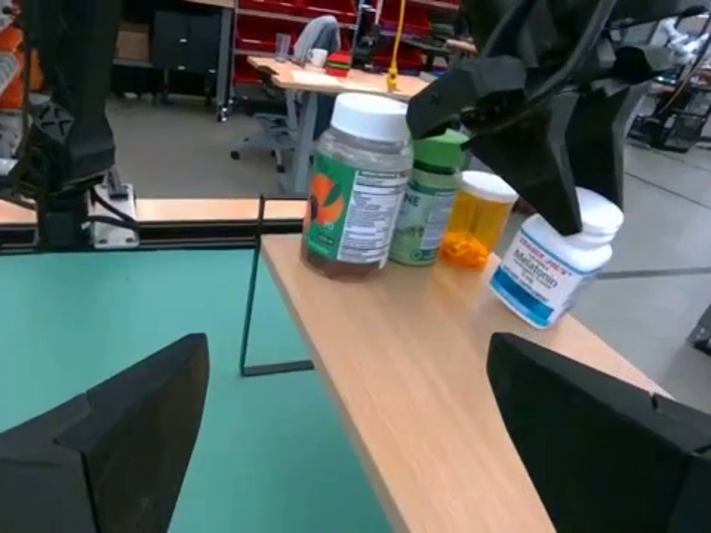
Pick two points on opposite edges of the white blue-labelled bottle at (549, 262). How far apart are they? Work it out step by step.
Physical size ≈ 8.5 cm
Edge pixels: (512, 308), (602, 197)
Size in pixels = √((602 - 512)² + (308 - 197)²) = 143 px
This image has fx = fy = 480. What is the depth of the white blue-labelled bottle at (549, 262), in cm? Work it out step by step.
Depth = focal length · physical size / size in pixels = 480 · 8.5 / 143 = 28.5 cm
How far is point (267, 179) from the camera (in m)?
3.123
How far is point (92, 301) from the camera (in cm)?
48.9
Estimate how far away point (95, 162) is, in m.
0.511
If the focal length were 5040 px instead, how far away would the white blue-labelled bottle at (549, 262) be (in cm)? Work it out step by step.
Depth = focal length · physical size / size in pixels = 5040 · 8.5 / 143 = 299.6 cm
